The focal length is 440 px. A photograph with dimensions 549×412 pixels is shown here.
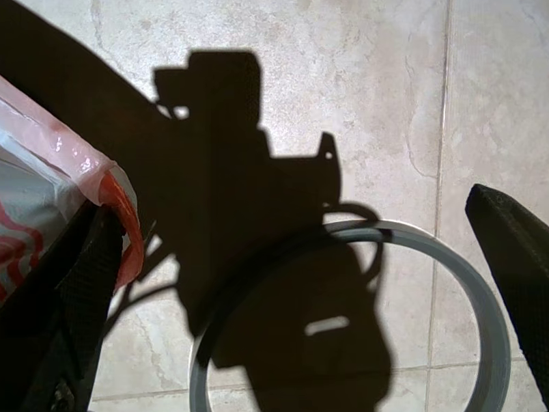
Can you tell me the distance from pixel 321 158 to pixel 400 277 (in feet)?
0.37

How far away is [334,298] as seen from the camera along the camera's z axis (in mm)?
335

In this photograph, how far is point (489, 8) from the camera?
0.998 feet

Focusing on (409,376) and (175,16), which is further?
(409,376)

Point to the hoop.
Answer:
[486, 295]

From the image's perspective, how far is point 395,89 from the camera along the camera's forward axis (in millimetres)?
308

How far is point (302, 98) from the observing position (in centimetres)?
30.0

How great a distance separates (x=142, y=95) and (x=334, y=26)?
0.442ft

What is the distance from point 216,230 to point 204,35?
13.1 centimetres

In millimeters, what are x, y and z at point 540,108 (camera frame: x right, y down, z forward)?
(197, -72, 326)

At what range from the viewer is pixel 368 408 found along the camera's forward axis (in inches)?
14.13

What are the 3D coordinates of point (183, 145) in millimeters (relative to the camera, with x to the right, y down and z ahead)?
(-62, -41, 297)

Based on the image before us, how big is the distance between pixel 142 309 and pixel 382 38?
0.836 feet

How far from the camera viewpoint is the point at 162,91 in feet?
0.94

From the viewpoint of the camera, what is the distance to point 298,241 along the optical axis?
318 mm

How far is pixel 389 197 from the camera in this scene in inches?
12.75
